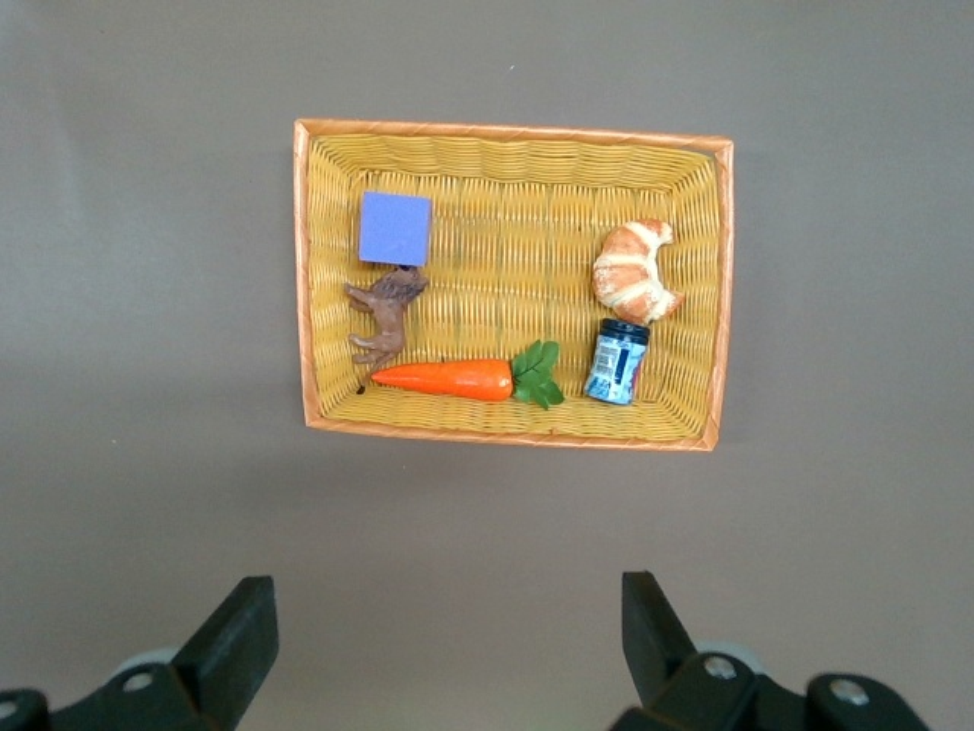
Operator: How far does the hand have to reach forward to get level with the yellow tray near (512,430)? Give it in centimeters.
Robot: Around 39.8 centimetres.
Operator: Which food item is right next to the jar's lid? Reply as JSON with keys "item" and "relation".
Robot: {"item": "croissant", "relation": "next to the jar's lid"}
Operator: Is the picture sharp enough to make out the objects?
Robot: Yes, the objects are reasonably clear and easy to make out.
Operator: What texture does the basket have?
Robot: The basket has a woven, wicker-like texture.
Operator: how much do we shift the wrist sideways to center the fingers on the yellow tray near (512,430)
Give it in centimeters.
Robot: Right 3.5 centimetres.
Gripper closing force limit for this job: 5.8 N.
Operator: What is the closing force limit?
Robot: The closing force limit is 5.8 N.
